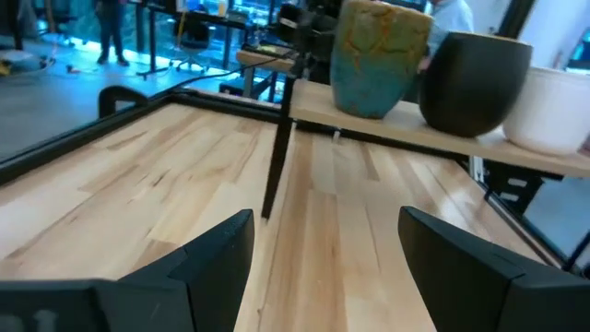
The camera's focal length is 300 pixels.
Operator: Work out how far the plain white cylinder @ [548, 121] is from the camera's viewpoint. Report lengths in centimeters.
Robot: 34.8 cm.
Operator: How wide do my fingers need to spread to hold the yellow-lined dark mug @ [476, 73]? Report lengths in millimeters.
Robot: 102 mm.
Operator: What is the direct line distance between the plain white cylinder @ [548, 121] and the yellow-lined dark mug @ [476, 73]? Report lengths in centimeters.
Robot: 11.6 cm.
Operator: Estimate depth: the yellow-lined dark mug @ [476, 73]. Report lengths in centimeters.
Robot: 32.1 cm.
